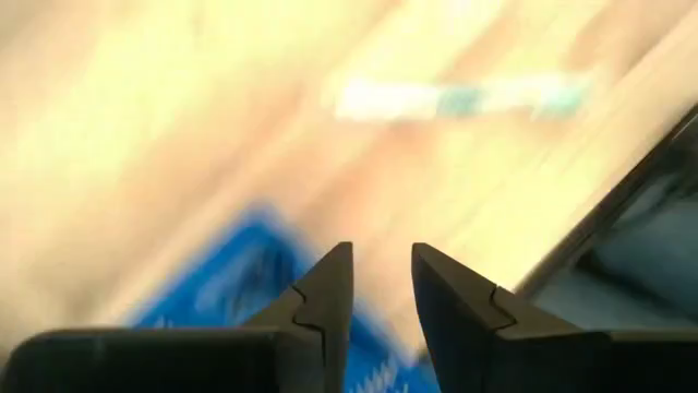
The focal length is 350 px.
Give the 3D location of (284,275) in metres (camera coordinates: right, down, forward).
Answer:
(-0.043, 0.048, 0.225)

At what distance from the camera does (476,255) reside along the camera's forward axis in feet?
0.824

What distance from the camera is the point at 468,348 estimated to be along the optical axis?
6.6 cm

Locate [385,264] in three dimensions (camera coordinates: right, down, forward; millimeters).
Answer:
(23, 44, 241)

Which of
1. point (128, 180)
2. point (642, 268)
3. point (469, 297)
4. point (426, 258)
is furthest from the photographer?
point (642, 268)

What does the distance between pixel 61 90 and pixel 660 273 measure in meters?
0.432

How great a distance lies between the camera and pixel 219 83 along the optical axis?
206 mm

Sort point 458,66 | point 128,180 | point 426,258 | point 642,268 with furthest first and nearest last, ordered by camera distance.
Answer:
point 642,268 > point 458,66 > point 128,180 > point 426,258

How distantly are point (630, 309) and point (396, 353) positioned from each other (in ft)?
0.646

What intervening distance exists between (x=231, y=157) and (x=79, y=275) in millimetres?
115

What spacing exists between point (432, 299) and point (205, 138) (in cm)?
17.5

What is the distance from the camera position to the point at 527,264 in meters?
0.260

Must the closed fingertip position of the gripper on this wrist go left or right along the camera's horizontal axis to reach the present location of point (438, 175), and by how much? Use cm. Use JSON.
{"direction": "right", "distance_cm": 4.8}

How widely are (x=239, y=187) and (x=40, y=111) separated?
0.371ft

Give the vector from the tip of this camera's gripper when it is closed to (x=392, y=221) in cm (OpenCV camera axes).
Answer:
(1.7, -0.5, 12.7)

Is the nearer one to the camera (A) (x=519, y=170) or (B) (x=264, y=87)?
(B) (x=264, y=87)

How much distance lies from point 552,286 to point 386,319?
0.131m

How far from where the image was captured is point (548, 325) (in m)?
0.058

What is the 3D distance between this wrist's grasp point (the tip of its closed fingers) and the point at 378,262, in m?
0.132

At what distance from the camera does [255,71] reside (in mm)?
209

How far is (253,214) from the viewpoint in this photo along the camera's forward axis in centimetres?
22.1

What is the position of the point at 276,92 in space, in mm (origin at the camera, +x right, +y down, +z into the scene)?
(-45, -65, 212)

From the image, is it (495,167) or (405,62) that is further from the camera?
(495,167)

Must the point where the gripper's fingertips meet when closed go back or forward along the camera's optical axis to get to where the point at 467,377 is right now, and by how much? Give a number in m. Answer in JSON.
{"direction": "back", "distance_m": 0.042}

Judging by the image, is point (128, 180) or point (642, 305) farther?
point (642, 305)

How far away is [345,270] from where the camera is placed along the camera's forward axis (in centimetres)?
8.6

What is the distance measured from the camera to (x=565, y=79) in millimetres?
243
